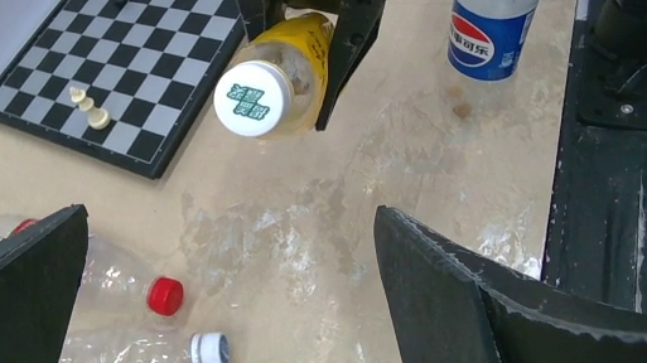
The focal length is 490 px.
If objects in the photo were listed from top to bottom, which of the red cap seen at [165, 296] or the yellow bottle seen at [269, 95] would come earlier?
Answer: the yellow bottle
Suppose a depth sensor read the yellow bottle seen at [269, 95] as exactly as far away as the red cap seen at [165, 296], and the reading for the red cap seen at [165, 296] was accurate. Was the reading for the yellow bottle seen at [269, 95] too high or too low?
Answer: too high
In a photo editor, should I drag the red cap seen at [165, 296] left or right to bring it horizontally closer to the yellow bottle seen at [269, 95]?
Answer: right
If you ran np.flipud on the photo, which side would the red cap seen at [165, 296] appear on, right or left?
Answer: left
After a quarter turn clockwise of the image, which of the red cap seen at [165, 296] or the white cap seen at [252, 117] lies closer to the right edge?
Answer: the white cap
